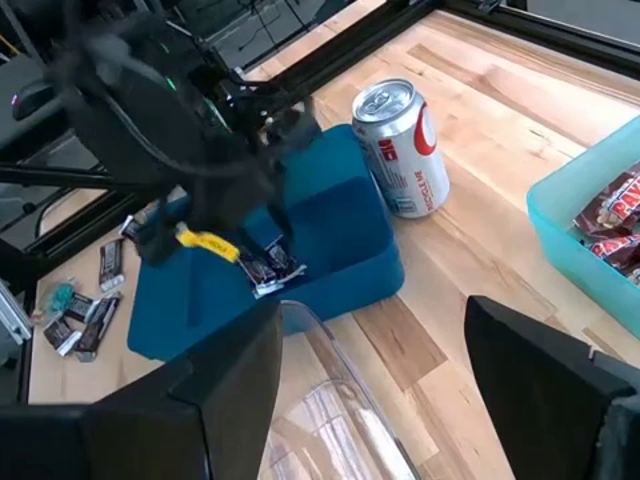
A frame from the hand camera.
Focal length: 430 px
Q1. Can you tell me the distance from the gripper's fingers to the silver can in centimeters?
A1. About 25.8 centimetres.

Q2. How far from the tips of my gripper is the blue tray located at x=192, y=294 in centimeters?
A2. About 41.7 centimetres.

